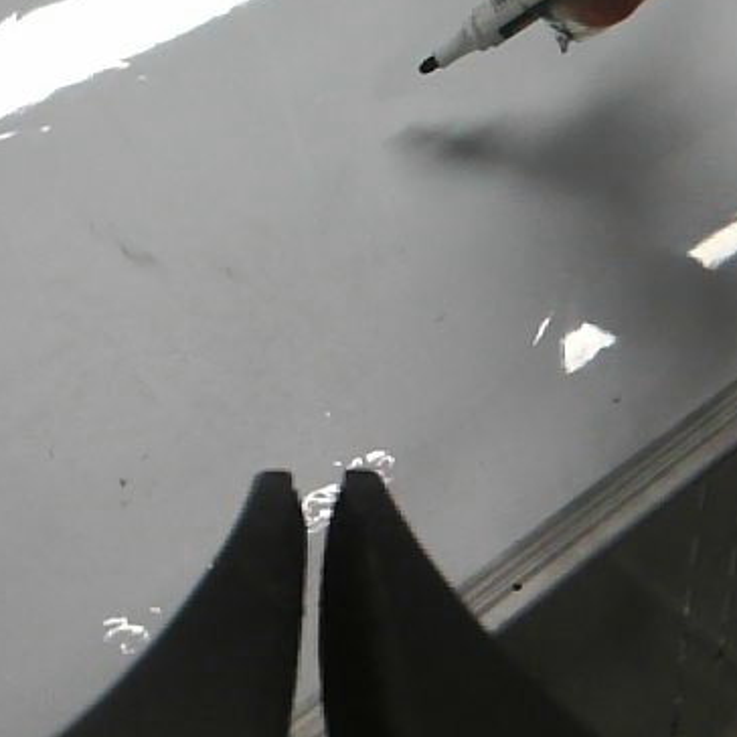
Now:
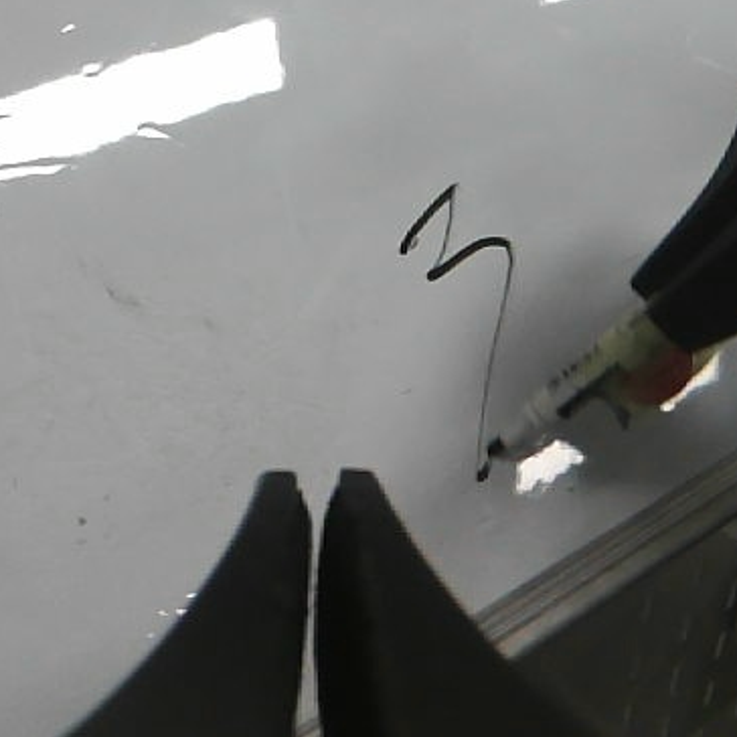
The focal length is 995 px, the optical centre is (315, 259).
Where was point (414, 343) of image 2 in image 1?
[442, 267]
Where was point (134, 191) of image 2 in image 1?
[138, 140]
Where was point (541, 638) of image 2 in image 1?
[593, 553]
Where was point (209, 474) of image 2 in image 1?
[245, 424]
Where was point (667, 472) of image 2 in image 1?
[714, 371]
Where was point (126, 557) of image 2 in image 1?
[170, 515]
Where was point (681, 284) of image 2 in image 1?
moved
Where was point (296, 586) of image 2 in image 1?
on the gripper
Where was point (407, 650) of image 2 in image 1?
on the gripper
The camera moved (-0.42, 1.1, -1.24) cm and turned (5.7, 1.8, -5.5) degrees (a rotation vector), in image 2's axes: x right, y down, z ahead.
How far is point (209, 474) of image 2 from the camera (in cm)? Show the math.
Same point in image 1: (245, 424)
Lens distortion: small
With the camera's turn undone = (245, 424) rotated by (-5.7, -1.8, 5.5) degrees = (191, 519)
Disparity in y = 519 − 474 = 45 px
Pixels from centre = 519 − 259 = 260 px
Depth = (focal length × move down − pixels from centre × move ahead) / disparity = (995 × 1.1 − 260 × (-1.24)) / 45 = (1094.5 − (-322.4)) / 45 = 1416.9 / 45 = 31.5 cm
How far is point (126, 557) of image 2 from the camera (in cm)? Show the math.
Same point in image 1: (170, 515)
Lens distortion: small
With the camera's turn undone = (170, 515) rotated by (-5.7, -1.8, 5.5) degrees = (103, 608)
Disparity in y = 608 − 557 = 51 px
Pixels from centre = 608 − 259 = 349 px
Depth = (focal length × move down − pixels from centre × move ahead) / disparity = (995 × 1.1 − 349 × (-1.24)) / 51 = (1094.5 − (-432.76)) / 51 = 1527.26 / 51 = 29.9 cm
